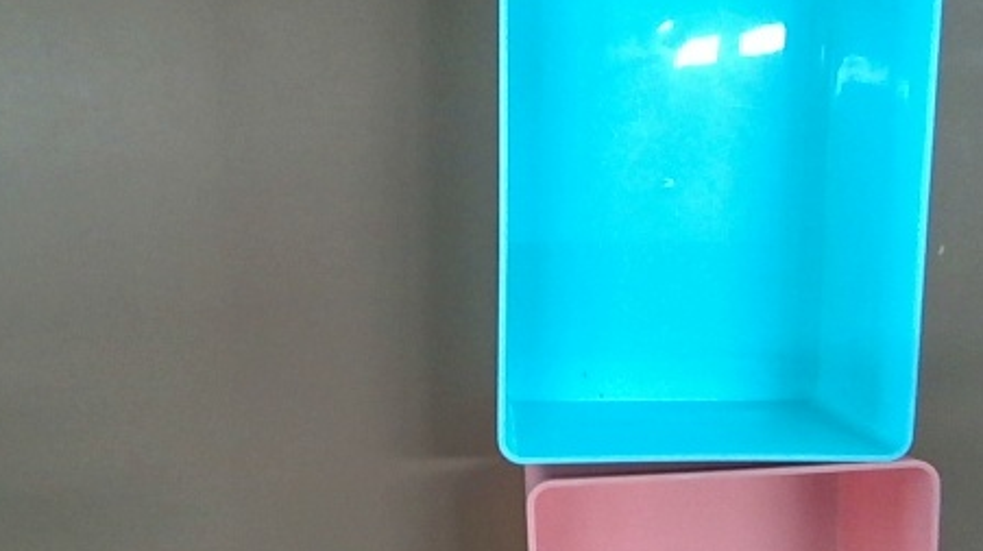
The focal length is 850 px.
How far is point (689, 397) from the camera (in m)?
0.59
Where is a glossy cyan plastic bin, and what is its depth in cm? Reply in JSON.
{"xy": [720, 53], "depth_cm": 55.6}
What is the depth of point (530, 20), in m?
0.56
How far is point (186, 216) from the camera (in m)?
0.58
